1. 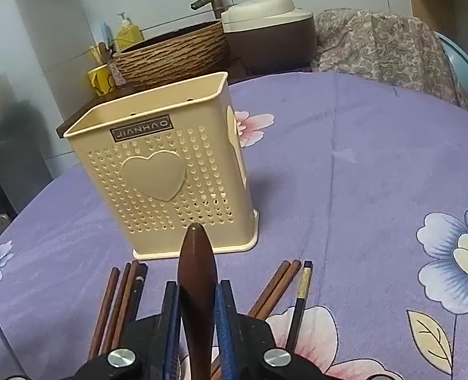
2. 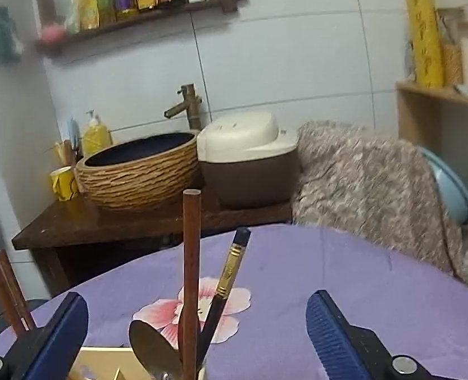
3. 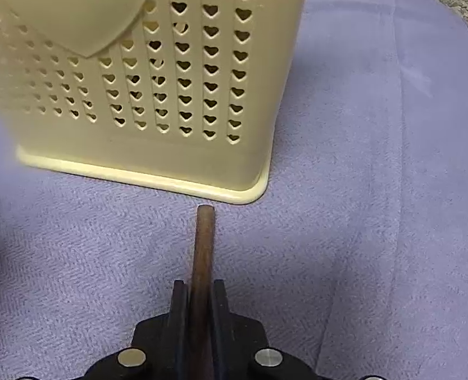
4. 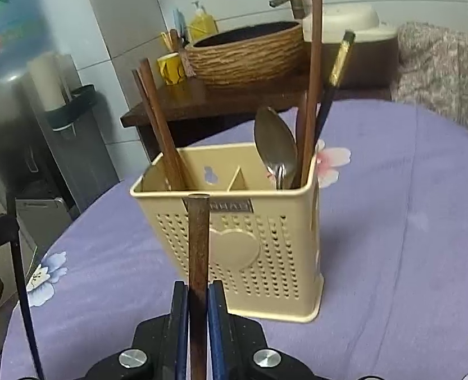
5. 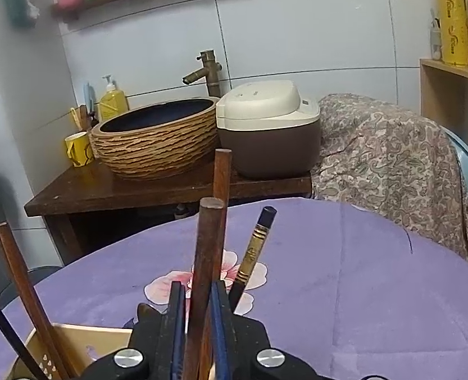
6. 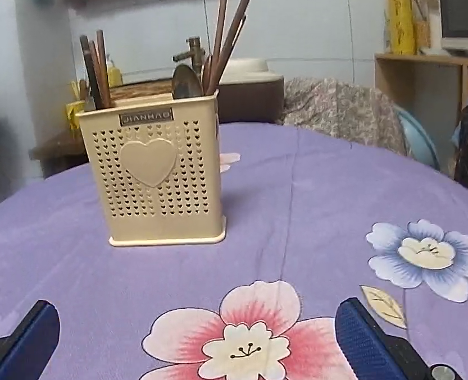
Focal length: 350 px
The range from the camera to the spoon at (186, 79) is 0.356 meters.
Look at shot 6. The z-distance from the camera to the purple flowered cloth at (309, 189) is 0.484 meters.
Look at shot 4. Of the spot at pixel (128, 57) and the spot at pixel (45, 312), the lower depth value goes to the spot at pixel (45, 312).
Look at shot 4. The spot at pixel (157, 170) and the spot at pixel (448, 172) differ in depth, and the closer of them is the spot at pixel (157, 170).
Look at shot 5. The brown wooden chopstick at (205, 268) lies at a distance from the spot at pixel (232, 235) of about 0.441 meters.
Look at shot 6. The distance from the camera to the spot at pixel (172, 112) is 0.313 meters.
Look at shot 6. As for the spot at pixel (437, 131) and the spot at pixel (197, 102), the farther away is the spot at pixel (437, 131).
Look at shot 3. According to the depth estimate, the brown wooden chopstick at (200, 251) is 0.136 meters from the camera.
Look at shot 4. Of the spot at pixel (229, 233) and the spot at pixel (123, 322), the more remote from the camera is the spot at pixel (123, 322).
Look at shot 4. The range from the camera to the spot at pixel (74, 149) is 1.051 meters.
